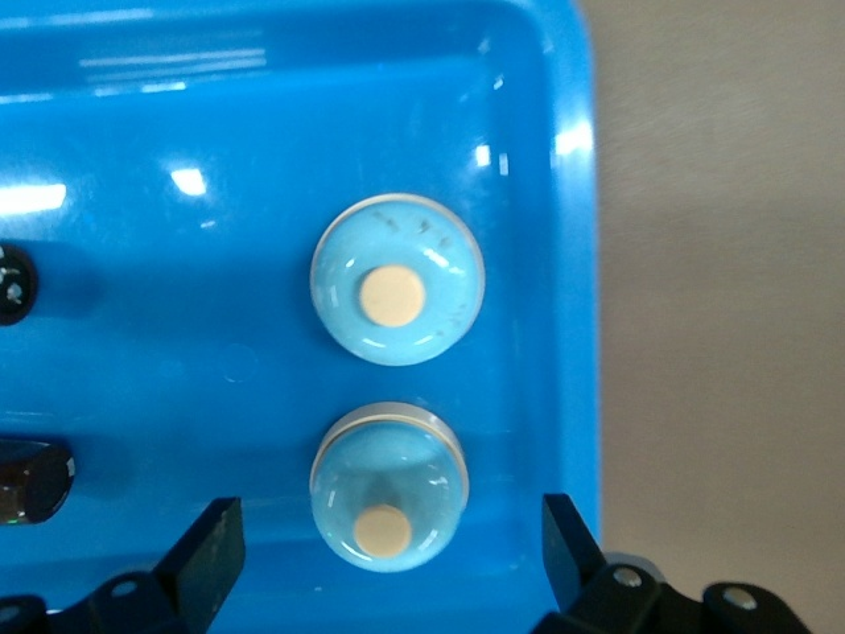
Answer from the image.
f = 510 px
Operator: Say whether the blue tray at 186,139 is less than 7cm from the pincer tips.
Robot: No.
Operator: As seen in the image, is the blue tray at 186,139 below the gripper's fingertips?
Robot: No.
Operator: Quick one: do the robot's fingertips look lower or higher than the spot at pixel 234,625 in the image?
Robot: Higher.
